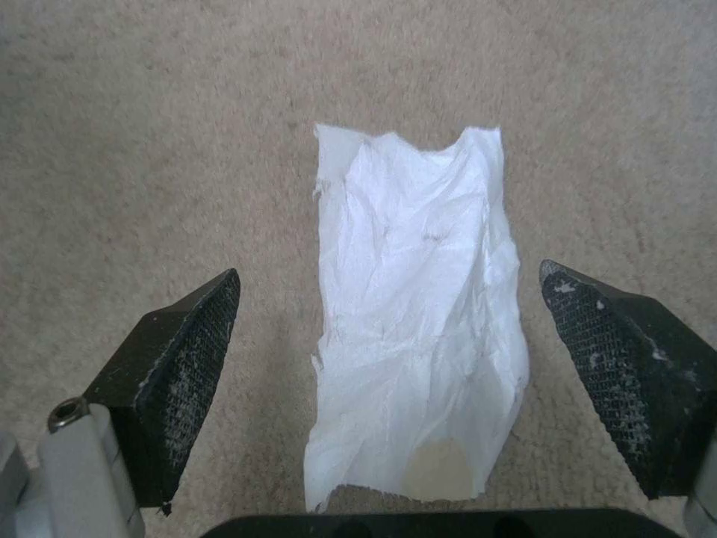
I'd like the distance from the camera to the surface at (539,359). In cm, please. 15.9 centimetres
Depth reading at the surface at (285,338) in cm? 15.3 centimetres
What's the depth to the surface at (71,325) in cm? 14.5 centimetres
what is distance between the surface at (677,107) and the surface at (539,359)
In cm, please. 15.6 centimetres
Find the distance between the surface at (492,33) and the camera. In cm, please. 21.5 centimetres
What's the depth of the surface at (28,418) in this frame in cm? 13.5 centimetres
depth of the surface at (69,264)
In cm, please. 15.2 centimetres
